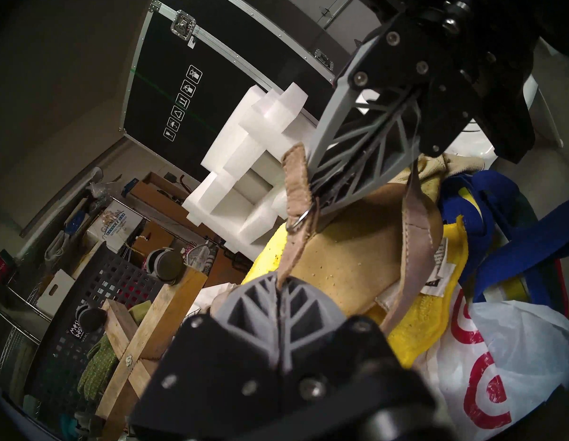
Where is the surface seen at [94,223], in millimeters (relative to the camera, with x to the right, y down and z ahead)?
(-1617, 31, 1750)

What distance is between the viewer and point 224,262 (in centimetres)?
189.6

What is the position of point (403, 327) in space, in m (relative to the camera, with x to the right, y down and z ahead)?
(0.079, 0.070, 0.144)

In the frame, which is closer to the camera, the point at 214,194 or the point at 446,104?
the point at 446,104

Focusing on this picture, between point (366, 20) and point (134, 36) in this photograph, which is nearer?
point (366, 20)

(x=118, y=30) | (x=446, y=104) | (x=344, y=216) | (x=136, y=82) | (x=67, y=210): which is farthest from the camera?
(x=118, y=30)

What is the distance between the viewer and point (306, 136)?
0.831m

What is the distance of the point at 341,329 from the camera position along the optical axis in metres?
0.072

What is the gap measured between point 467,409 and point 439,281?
0.269 ft

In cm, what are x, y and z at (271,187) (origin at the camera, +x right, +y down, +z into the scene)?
(-7.1, -18.2, 126.1)

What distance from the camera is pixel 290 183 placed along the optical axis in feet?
0.368

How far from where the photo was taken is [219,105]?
107.3cm

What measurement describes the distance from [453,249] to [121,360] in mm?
435

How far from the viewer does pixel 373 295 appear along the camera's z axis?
0.410ft

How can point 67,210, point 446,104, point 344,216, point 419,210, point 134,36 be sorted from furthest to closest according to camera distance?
point 134,36
point 67,210
point 344,216
point 419,210
point 446,104

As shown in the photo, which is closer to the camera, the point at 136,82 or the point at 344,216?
the point at 344,216

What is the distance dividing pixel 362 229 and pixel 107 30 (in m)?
3.459

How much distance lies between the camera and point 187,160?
138.1 cm

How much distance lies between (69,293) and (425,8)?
2.619ft

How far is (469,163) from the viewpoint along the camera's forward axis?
0.191 meters

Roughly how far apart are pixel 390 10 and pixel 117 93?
12.722 feet

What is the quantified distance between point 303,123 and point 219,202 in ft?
1.724

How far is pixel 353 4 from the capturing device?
1970mm
